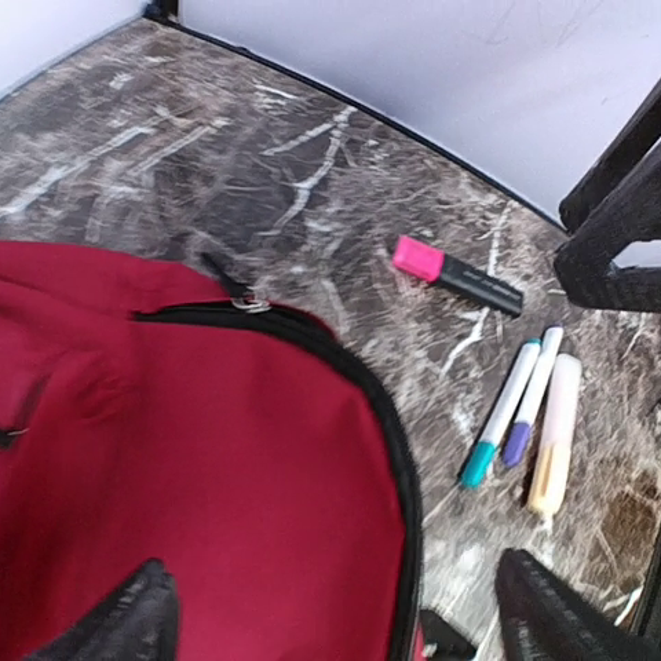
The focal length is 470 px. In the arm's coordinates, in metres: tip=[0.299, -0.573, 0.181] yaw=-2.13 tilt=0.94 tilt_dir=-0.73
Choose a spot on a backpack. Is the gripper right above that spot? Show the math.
Backpack: pixel (154, 467)
Where the gripper would land: (289, 577)
Gap right in the image ≈ -0.063 m
Gap up in the image ≈ 0.050 m
Image right, in the arm's axes = (cos(yaw), sin(yaw)) = (cos(-2.13), sin(-2.13)) = (-0.531, -0.848)
Image up, in the arm's axes = (-sin(yaw), cos(yaw)) = (0.848, -0.531)
Move = gap right * image right + gap up * image up = -0.063 * (-0.531, -0.848) + 0.050 * (0.848, -0.531) = (0.076, 0.027) m
New position = tip + move = (0.299, -0.573) + (0.076, 0.027) = (0.375, -0.546) m
Distance to move = sqrt(0.076^2 + 0.027^2) = 0.081 m
Lined up (within 0.02 m)? 0.081 >= 0.02, so no
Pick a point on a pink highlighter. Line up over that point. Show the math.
Pink highlighter: pixel (420, 260)
Where the gripper would land: (289, 577)
Gap right in the image ≈ 0.095 m
Gap up in the image ≈ 0.206 m
Image right, in the arm's axes = (cos(yaw), sin(yaw)) = (cos(-2.13), sin(-2.13)) = (-0.531, -0.848)
Image up, in the arm's axes = (-sin(yaw), cos(yaw)) = (0.848, -0.531)
Move = gap right * image right + gap up * image up = 0.095 * (-0.531, -0.848) + 0.206 * (0.848, -0.531) = (0.124, -0.190) m
New position = tip + move = (0.299, -0.573) + (0.124, -0.190) = (0.423, -0.763) m
Distance to move = sqrt(0.124^2 + (-0.190)^2) = 0.227 m
Lined up before moving (within 0.02 m)? 0.227 >= 0.02, so no
